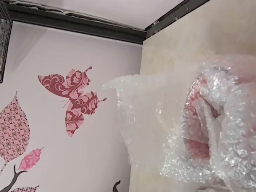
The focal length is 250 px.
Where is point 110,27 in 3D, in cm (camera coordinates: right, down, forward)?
(-4.8, -17.1, 72.4)

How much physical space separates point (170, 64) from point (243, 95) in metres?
0.343

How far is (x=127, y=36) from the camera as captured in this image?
740mm

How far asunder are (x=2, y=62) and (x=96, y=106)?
0.844 feet

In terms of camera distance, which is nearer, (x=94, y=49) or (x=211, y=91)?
(x=211, y=91)

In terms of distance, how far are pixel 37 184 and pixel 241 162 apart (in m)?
0.631

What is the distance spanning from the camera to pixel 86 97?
0.727 m

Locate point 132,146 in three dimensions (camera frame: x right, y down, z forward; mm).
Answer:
(5, 54, 281)

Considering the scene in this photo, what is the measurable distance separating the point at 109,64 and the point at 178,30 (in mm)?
281

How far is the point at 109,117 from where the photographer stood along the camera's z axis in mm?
745

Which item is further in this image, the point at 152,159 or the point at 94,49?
the point at 94,49

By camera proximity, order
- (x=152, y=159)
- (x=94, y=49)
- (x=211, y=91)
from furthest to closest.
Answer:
1. (x=94, y=49)
2. (x=152, y=159)
3. (x=211, y=91)

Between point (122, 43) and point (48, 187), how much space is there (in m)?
0.435

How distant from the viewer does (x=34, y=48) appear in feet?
2.263

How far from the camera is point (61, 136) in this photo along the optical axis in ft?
2.313

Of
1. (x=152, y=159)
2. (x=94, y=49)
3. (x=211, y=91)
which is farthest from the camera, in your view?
(x=94, y=49)

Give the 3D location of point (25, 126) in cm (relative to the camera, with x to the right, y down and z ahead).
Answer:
(-27.5, 7.8, 67.9)

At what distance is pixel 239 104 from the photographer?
0.191 metres

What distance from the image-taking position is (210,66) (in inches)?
9.34

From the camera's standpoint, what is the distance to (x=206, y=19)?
423 millimetres

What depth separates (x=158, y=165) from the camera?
289 mm

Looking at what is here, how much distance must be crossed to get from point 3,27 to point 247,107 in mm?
622
